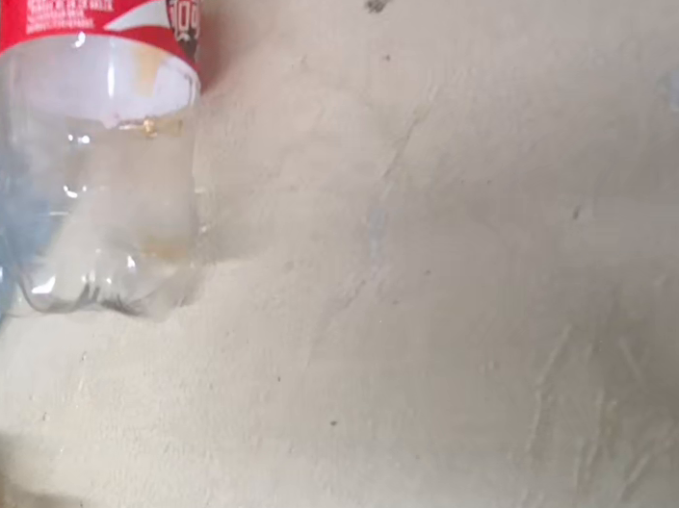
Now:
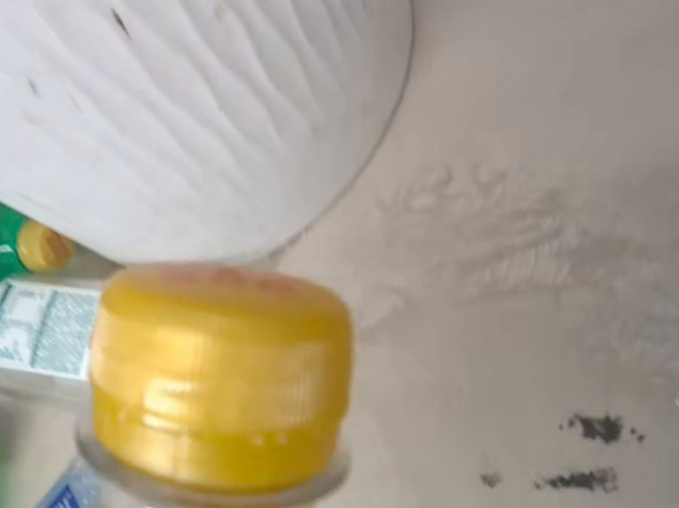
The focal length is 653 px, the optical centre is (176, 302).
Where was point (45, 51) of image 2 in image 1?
out of view
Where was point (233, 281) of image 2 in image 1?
moved
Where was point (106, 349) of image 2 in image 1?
moved
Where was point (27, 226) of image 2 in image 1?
out of view
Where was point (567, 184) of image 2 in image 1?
out of view
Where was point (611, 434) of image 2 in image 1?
out of view
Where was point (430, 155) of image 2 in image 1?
out of view
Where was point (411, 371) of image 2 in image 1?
out of view
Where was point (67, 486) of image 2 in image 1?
out of view
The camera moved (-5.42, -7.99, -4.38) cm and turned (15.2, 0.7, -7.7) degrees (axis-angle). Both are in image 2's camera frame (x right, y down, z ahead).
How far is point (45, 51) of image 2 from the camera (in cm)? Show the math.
Same point in image 1: out of view, so can't triangulate
Estimated depth ≈ 19.6 cm
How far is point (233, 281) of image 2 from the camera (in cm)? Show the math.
Same point in image 1: it moved, so can't triangulate
Estimated depth ≈ 6.8 cm
